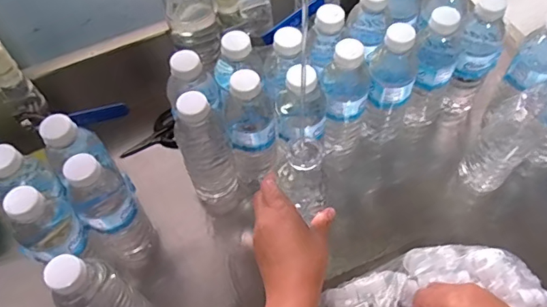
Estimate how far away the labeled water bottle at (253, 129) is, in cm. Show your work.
Edge pixels: (239, 70), (257, 188)
Real span ≈ 14.1 cm
Apparent span = √((257 - 239)² + (188 - 70)²) = 119 px
Focal length ≈ 460 px
Depth = focal length × real span / apparent span = 460 × 14.1 / 119 = 54.5 cm
